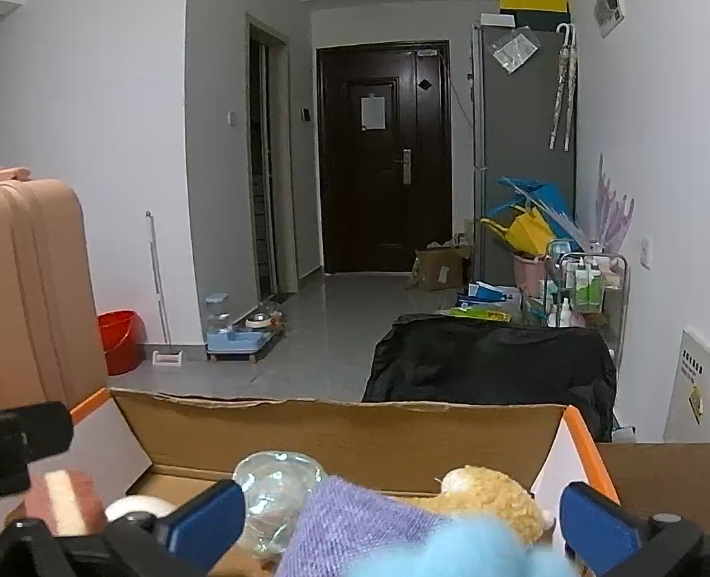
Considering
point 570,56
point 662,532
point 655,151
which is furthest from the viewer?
point 570,56

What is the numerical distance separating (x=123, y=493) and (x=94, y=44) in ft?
9.775

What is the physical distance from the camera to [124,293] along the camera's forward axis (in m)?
2.750

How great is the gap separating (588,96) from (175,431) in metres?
2.437

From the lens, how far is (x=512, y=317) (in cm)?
237.9

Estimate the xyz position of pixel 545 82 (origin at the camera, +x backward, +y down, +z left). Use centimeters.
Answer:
(-248.7, -114.5, -98.5)

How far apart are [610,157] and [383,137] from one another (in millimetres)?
2862

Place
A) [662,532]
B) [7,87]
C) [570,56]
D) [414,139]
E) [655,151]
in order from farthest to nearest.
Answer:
[414,139] → [7,87] → [570,56] → [655,151] → [662,532]

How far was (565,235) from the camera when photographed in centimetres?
218.6

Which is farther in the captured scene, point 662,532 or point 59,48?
point 59,48

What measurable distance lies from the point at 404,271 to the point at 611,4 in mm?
3338

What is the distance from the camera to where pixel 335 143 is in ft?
15.041

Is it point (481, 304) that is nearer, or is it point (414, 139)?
point (481, 304)

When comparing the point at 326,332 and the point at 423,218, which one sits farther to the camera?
the point at 423,218

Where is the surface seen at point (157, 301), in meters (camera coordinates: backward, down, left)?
(-2.724, 0.048, 1.100)

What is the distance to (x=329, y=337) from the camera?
9.981 feet

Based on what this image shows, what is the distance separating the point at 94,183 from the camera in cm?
263.5

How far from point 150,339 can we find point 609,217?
7.999 feet

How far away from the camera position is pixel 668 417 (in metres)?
1.125

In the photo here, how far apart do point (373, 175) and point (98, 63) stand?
267.8 cm

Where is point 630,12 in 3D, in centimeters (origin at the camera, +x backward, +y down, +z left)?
(-142.6, -101.6, -91.4)

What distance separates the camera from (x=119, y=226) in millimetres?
2665

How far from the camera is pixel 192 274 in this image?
8.699ft
